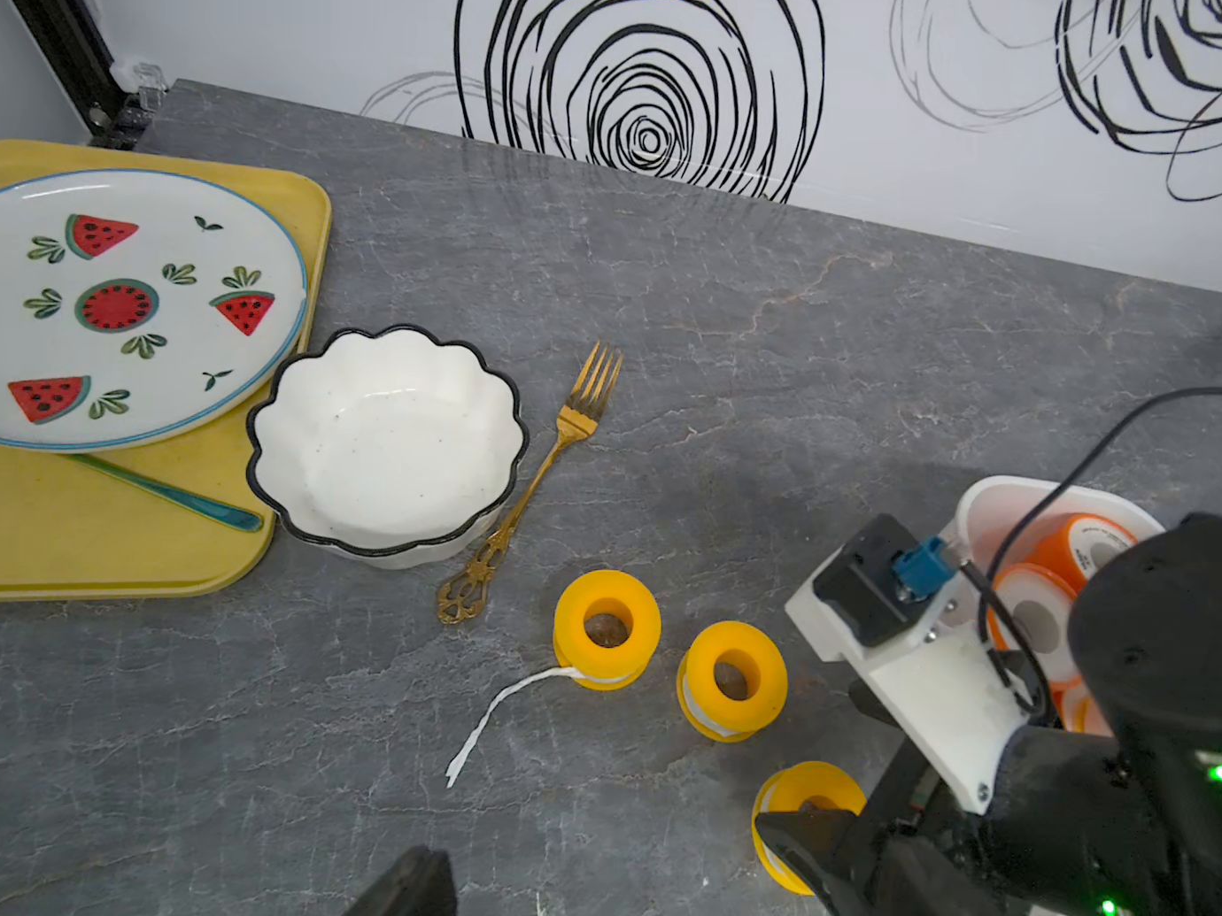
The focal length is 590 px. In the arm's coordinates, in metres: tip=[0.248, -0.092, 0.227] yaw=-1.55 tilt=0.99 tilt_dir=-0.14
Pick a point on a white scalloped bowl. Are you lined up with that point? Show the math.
White scalloped bowl: pixel (390, 435)
Where the gripper would land if lowered straight down: (561, 877)
Gap right in the picture ≈ -0.120 m
Gap up in the picture ≈ 0.221 m
Picture right, in the arm's axes = (cos(yaw), sin(yaw)) = (cos(-1.55), sin(-1.55)) = (0.021, -1.000)
Picture up, in the arm's axes = (-sin(yaw), cos(yaw)) = (1.000, 0.021)
Move = gap right · picture right + gap up · picture up = -0.120 · (0.021, -1.000) + 0.221 · (1.000, 0.021) = (0.218, 0.125) m
Goal = tip + move = (0.248, -0.092) + (0.218, 0.125) = (0.466, 0.033) m
Distance to move = √(0.218² + 0.125²) = 0.251 m
Lined up (within 0.02 m)? 0.251 ≥ 0.02, so no
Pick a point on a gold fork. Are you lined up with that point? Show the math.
Gold fork: pixel (584, 406)
Where the gripper would land if lowered straight down: (561, 877)
Gap right in the picture ≈ -0.004 m
Gap up in the picture ≈ 0.266 m
Picture right, in the arm's axes = (cos(yaw), sin(yaw)) = (cos(-1.55), sin(-1.55)) = (0.021, -1.000)
Picture up, in the arm's axes = (-sin(yaw), cos(yaw)) = (1.000, 0.021)
Move = gap right · picture right + gap up · picture up = -0.004 · (0.021, -1.000) + 0.266 · (1.000, 0.021) = (0.266, 0.010) m
Goal = tip + move = (0.248, -0.092) + (0.266, 0.010) = (0.514, -0.082) m
Distance to move = √(0.266² + 0.010²) = 0.266 m
Lined up (within 0.02 m)? 0.266 ≥ 0.02, so no
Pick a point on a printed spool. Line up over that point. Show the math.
Printed spool: pixel (732, 642)
Where the gripper would land if lowered straight down: (561, 877)
Gap right in the picture ≈ 0.084 m
Gap up in the picture ≈ 0.106 m
Picture right, in the arm's axes = (cos(yaw), sin(yaw)) = (cos(-1.55), sin(-1.55)) = (0.021, -1.000)
Picture up, in the arm's axes = (-sin(yaw), cos(yaw)) = (1.000, 0.021)
Move = gap right · picture right + gap up · picture up = 0.084 · (0.021, -1.000) + 0.106 · (1.000, 0.021) = (0.108, -0.082) m
Goal = tip + move = (0.248, -0.092) + (0.108, -0.082) = (0.356, -0.174) m
Distance to move = √(0.108² + (-0.082)²) = 0.136 m
Lined up to begin with (within 0.02 m)? 0.136 ≥ 0.02, so no
